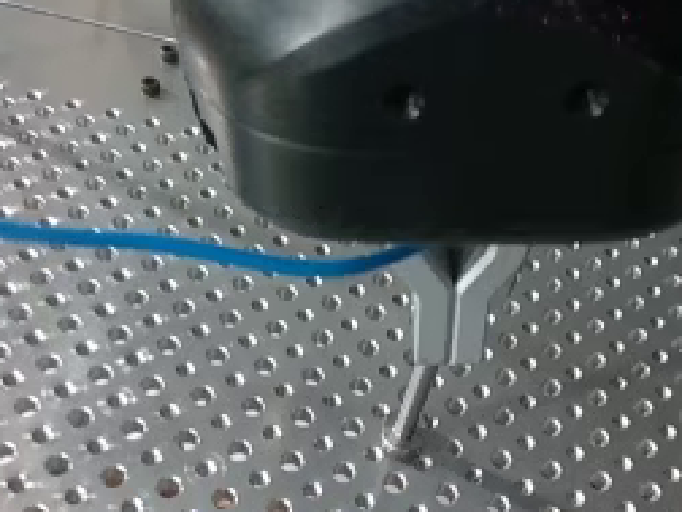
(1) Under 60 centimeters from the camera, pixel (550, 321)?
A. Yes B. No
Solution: A. Yes
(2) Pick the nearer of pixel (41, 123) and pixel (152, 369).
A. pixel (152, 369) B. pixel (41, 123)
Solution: A. pixel (152, 369)
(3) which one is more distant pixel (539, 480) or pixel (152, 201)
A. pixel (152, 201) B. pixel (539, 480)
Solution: A. pixel (152, 201)
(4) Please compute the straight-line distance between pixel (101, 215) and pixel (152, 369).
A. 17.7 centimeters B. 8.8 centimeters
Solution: B. 8.8 centimeters
